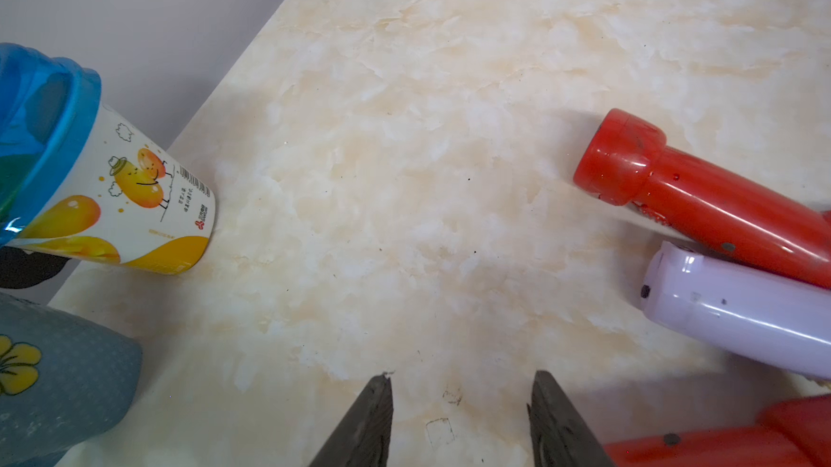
what correction lines the end effector up with the blue-lidded cup at x=121, y=197? horizontal and vertical
I need it in inches. Round it.

left 7 / up 1

Teleop check — nudging the hand 5.6 inches forward, would it still be short of the blue-lidded cup at x=121, y=197? Write 1 for yes and 0 for no.

0

